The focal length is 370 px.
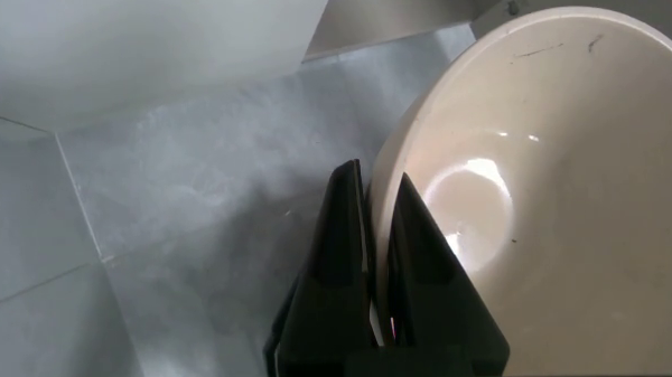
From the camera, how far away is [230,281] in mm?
722

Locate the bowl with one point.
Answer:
[546,199]

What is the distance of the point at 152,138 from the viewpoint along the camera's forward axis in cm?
68.6

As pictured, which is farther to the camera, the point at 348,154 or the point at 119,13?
the point at 348,154

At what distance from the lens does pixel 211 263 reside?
28.08 inches

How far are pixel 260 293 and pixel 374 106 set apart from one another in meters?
0.469

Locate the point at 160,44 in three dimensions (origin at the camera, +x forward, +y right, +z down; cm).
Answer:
(40.6, -19.3, -15.9)

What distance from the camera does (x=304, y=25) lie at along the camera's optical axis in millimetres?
477

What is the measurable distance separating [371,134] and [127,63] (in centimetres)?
50.5

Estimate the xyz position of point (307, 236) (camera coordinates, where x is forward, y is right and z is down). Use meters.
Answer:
(0.766, -0.059, 0.101)

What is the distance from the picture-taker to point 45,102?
0.448 meters

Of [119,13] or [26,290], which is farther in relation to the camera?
[26,290]

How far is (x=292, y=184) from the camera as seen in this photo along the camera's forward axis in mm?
761

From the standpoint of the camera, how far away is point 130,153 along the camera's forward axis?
2.216 ft

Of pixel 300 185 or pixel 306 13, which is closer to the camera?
pixel 306 13

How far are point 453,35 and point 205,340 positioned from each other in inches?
34.48

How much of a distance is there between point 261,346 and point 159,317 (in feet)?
0.665

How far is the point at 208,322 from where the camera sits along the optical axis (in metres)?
0.710
